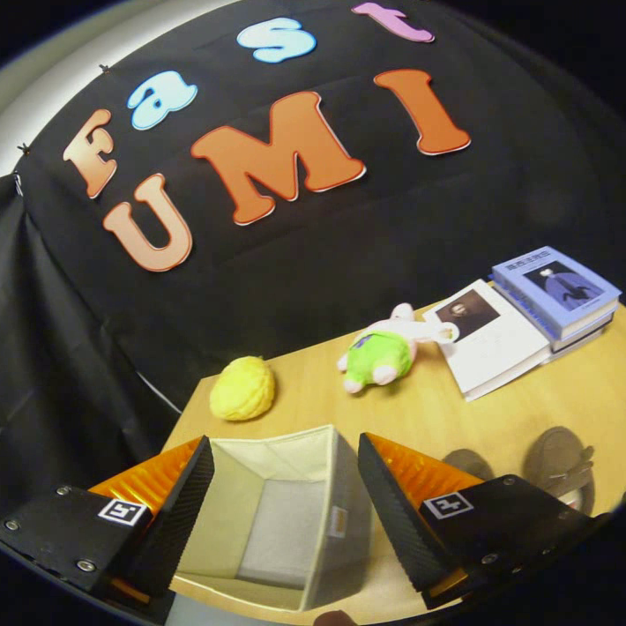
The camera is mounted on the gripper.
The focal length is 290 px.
- Width of the yellow round plush please.
[A] 22.0 cm [B] 13.3 cm
- B
- Which is nearest the camera out of the white book seen at (501, 346) and the yellow round plush?
[A] the yellow round plush [B] the white book
- B
